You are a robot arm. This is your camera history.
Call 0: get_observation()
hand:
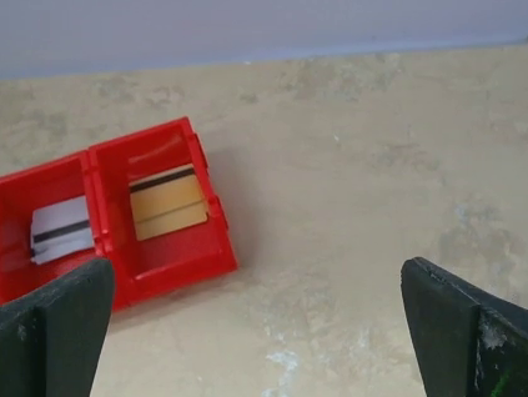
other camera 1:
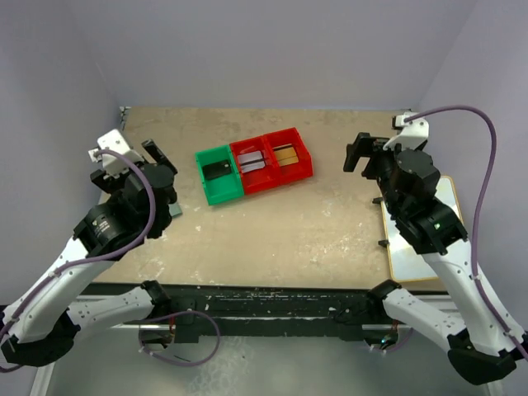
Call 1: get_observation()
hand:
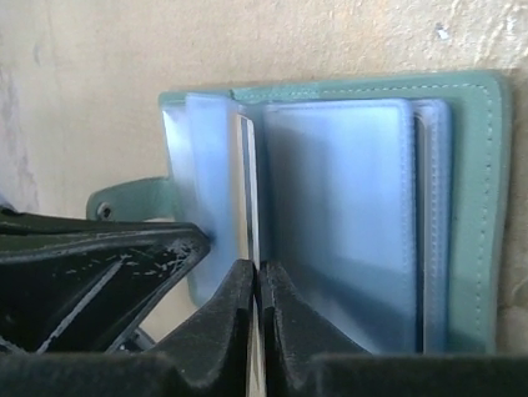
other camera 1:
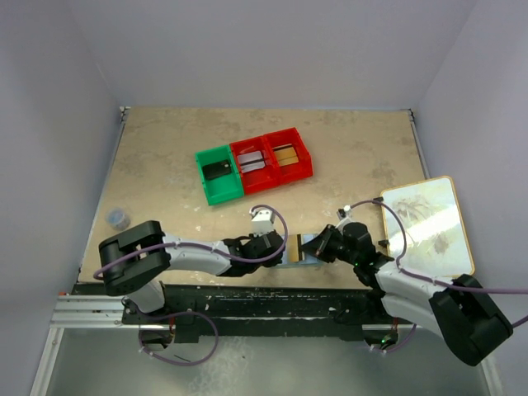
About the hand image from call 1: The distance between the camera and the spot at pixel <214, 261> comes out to 0.20 m.
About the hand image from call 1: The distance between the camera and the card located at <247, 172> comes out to 0.16 m.
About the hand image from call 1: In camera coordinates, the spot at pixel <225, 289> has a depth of 0.11 m.
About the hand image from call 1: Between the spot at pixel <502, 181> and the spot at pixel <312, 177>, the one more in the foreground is the spot at pixel <502, 181>.
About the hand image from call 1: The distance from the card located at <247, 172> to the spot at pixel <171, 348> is 0.09 m.
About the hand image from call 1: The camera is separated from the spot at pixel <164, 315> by 0.29 m.
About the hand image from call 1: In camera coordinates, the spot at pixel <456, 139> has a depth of 0.11 m.
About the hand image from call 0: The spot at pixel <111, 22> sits 0.67 m from the camera.
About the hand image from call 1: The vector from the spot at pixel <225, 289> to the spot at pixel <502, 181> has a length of 0.07 m.
